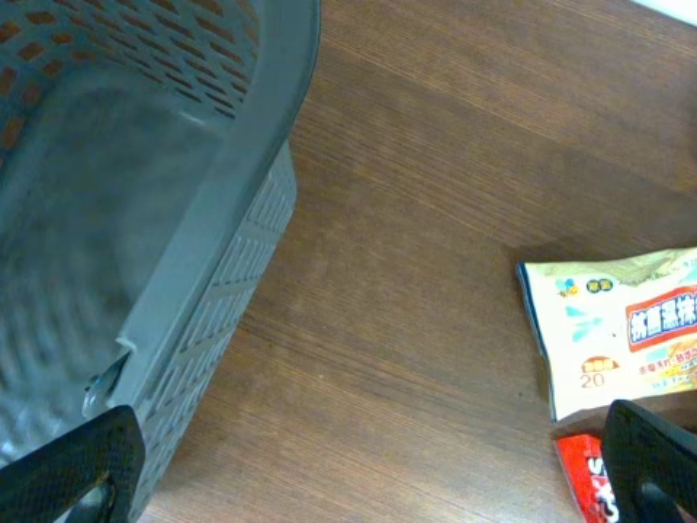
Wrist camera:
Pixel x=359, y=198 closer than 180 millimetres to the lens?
No.
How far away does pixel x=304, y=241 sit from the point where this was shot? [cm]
From where the picture was taken, pixel x=304, y=241 is about 42.7 centimetres away.
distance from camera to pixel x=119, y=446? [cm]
In camera coordinates, pixel x=119, y=446 has a depth of 9.0 centimetres.
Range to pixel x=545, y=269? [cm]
From where the picture was taken, pixel x=545, y=269 is about 39.6 centimetres away.
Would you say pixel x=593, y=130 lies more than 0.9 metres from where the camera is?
No.
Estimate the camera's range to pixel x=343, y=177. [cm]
Pixel x=343, y=177 sits 42.8 centimetres from the camera.
